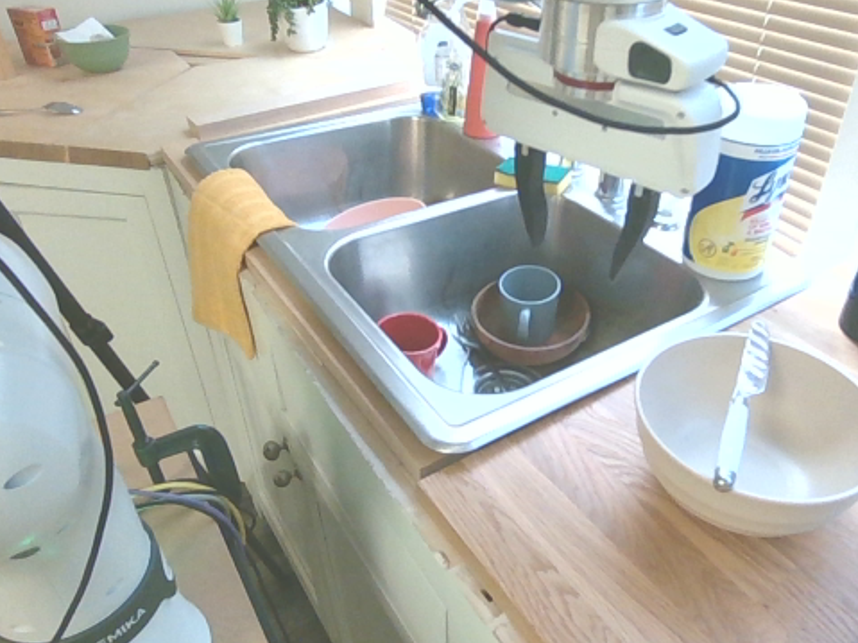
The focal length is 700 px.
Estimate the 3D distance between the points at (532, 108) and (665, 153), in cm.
11.6
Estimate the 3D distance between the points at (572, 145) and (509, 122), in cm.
6.2
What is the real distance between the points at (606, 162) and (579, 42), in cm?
9.5
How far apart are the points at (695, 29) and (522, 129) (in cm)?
15.3
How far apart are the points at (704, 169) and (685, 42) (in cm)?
8.5
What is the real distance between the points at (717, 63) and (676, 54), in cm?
3.5
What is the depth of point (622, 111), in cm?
50.5
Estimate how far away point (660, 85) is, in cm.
46.5
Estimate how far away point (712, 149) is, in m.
0.483
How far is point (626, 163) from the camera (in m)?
0.520
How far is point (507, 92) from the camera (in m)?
0.562
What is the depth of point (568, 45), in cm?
47.6
